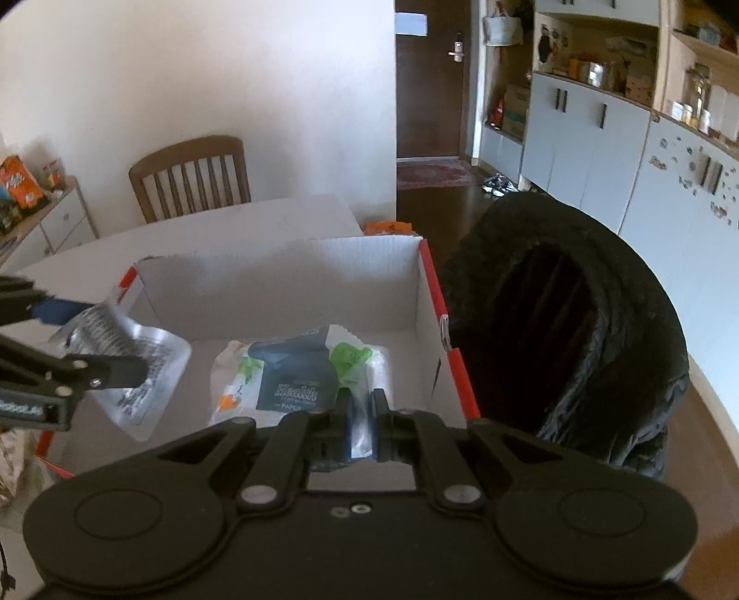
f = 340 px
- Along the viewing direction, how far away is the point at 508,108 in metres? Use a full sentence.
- Looking through the camera, the point at 508,108 is about 2.07 m away.
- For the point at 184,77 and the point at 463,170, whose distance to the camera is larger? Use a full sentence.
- Of the point at 184,77 and the point at 463,170, the one farther from the camera is the point at 463,170.
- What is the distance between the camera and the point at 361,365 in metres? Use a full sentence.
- The z-distance from the camera to the point at 361,365 is 0.14 m.
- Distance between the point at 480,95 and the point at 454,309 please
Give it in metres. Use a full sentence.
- Measured in 3D, the distance from the point at 480,95 to the point at 454,309 is 2.58 m.
